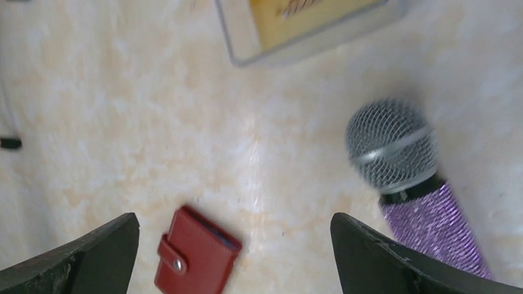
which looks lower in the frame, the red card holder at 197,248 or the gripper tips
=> The red card holder at 197,248
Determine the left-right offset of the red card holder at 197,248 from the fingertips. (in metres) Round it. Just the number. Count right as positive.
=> -0.04
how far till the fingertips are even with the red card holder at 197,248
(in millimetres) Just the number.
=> 72
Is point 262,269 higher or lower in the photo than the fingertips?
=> Lower
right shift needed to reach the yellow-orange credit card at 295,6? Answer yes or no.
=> Yes
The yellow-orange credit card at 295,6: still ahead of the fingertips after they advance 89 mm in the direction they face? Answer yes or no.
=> Yes
